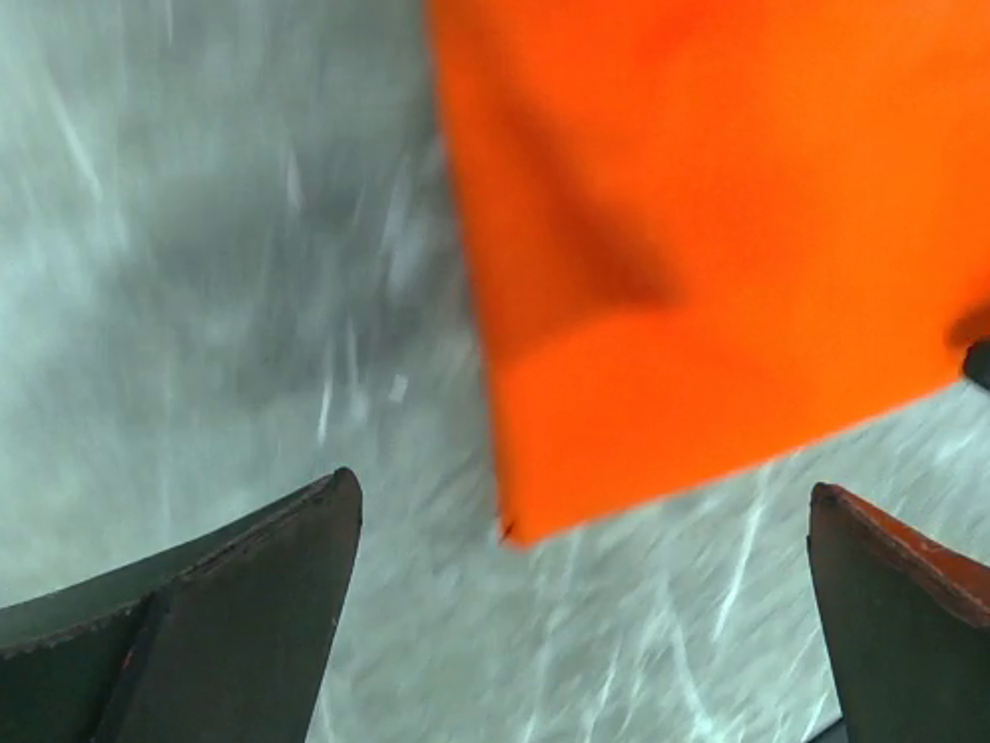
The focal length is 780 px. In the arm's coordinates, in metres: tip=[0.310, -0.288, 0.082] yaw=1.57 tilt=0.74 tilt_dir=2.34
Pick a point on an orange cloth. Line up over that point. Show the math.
Orange cloth: pixel (742, 140)
Where the gripper would land: (442, 383)
Offset right in the image ≈ 0.083 m
Offset up in the image ≈ 0.059 m
Image right, in the arm's axes = (cos(yaw), sin(yaw)) = (cos(1.57), sin(1.57)) = (0.001, 1.000)
Image up, in the arm's axes = (-sin(yaw), cos(yaw)) = (-1.000, 0.001)
Move = offset right × image right + offset up × image up = 0.083 × (0.001, 1.000) + 0.059 × (-1.000, 0.001) = (-0.059, 0.083) m
New position = tip + move = (0.310, -0.288) + (-0.059, 0.083) = (0.251, -0.205) m
Distance to move = √((-0.059)² + 0.083²) = 0.102 m
Lined up before moving (within 0.02 m)? 0.102 ≥ 0.02, so no
